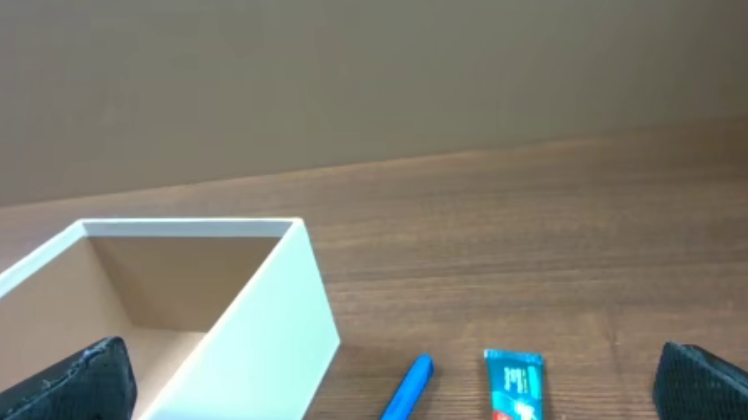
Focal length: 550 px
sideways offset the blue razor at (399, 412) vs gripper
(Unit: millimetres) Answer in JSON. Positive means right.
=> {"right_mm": -6}
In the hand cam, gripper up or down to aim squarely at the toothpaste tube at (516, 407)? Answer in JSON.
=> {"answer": "down"}
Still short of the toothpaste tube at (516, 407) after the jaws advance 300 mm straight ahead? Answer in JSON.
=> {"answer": false}
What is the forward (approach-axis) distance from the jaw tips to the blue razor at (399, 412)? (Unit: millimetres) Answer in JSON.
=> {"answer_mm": 143}
